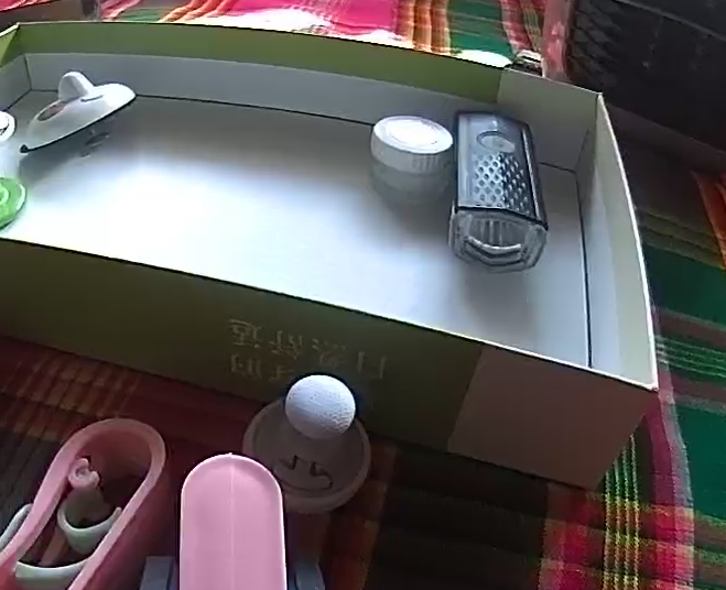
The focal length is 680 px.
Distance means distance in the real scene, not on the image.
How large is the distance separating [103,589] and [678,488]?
0.439 ft

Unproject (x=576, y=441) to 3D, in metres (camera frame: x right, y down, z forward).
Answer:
(0.046, 0.029, 0.138)

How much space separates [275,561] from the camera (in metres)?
0.103

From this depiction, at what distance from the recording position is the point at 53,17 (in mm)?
336

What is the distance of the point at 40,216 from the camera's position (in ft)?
0.666

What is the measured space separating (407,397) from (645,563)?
67mm

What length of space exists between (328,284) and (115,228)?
0.229ft

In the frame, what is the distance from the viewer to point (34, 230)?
0.197 metres

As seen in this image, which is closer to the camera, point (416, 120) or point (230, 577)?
point (230, 577)

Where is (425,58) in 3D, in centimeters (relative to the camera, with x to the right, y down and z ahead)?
(2.5, -8.6, 23.9)

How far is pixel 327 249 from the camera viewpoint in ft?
0.658

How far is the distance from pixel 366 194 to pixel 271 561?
0.144 metres

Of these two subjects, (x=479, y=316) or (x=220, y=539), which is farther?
(x=479, y=316)

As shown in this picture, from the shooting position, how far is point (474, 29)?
1.280 ft

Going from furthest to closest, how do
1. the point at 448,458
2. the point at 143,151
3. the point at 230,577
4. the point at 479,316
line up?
1. the point at 143,151
2. the point at 479,316
3. the point at 448,458
4. the point at 230,577

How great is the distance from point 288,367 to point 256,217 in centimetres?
7.9

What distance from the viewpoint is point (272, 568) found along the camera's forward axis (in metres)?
0.102

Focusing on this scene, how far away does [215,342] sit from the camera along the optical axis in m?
0.143

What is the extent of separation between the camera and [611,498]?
14.8 centimetres

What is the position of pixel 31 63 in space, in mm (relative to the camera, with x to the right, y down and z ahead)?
(-140, -109, 265)

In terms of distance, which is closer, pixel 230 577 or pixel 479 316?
pixel 230 577

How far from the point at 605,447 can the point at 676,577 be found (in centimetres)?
3.6

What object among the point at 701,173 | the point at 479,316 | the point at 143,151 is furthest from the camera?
the point at 701,173
